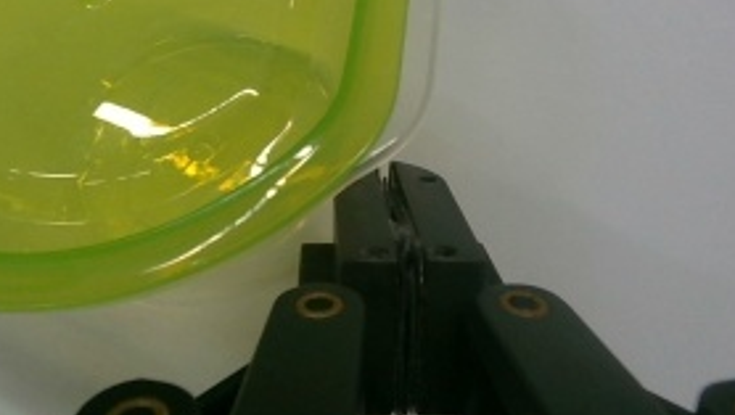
In this image, is the point at 257,125 over 20 cm away from the camera? Answer in JSON.

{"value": false}

Camera-to-point at 210,162 range? Use centimeters. No need to be exact. Answer in JSON.

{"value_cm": 14}

what is distance of the green lidded container at 93,72 to the camera
Use centimeters. No need to be exact. Answer in JSON.

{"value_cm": 16}

Depth estimate for the point at 696,363, please. Use centimeters. No need to be exact. Answer in JSON.

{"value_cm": 13}

